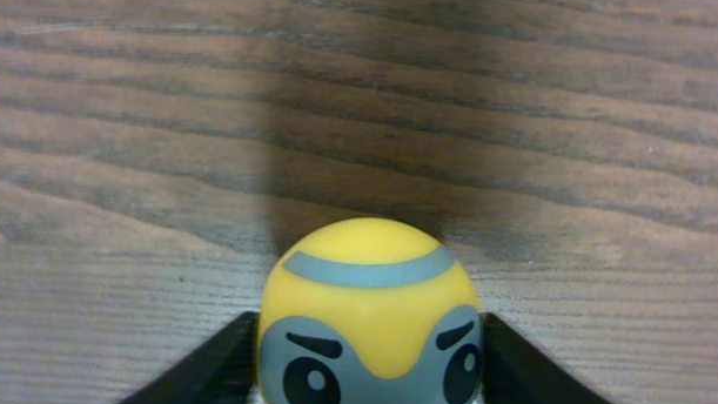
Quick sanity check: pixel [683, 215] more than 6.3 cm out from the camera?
yes
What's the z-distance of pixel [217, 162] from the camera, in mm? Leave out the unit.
124
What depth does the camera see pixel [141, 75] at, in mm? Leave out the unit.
121
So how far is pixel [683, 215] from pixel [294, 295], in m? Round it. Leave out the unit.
0.13
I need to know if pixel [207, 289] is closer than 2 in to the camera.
no
